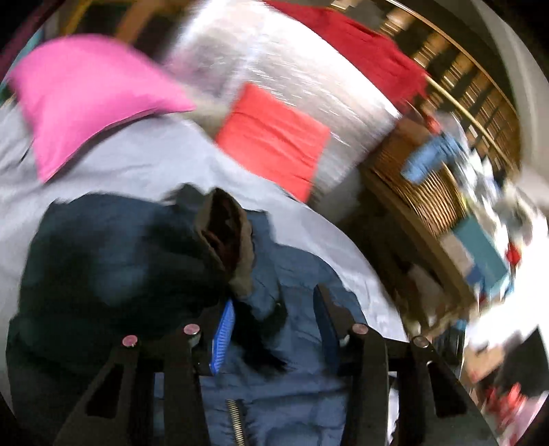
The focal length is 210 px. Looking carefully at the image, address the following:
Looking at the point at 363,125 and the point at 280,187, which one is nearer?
the point at 280,187

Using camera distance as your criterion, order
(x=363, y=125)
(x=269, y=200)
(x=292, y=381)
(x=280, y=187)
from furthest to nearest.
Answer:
(x=363, y=125)
(x=280, y=187)
(x=269, y=200)
(x=292, y=381)

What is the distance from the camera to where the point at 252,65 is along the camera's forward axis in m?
0.606

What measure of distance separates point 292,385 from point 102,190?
391 millimetres

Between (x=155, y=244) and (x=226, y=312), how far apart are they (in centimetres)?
17.5

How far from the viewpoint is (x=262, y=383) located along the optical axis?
0.193m

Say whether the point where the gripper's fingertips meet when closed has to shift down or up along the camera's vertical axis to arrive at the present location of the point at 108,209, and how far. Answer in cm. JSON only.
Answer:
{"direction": "up", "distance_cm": 6.9}

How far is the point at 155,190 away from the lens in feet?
1.123

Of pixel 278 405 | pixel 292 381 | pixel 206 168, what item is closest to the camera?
pixel 278 405

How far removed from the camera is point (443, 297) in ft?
2.116

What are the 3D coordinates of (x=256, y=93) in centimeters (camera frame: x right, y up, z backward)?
(-6.3, 53.3, -65.5)

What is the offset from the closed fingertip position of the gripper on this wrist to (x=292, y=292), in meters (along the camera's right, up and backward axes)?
(0.027, -0.049, -0.172)

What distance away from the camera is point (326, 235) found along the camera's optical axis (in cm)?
64.5

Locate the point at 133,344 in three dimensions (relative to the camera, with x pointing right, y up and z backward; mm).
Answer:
(-52, -41, -58)

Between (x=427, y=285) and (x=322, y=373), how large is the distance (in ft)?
2.545

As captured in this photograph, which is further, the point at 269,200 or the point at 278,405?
the point at 269,200

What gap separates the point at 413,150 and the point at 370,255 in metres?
0.601

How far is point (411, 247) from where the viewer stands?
0.852 meters

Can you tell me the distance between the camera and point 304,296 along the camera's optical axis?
314 mm

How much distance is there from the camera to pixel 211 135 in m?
0.783

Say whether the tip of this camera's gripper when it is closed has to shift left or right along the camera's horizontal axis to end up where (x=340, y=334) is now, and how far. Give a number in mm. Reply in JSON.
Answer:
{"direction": "right", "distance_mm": 26}

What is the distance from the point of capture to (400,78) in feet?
2.085

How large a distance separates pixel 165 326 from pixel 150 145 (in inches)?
14.05

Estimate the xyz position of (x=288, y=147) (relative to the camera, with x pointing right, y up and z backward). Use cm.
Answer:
(5.3, 31.9, -71.0)

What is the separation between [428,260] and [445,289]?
0.117m

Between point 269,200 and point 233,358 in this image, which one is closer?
point 233,358

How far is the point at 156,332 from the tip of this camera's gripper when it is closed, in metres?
0.111
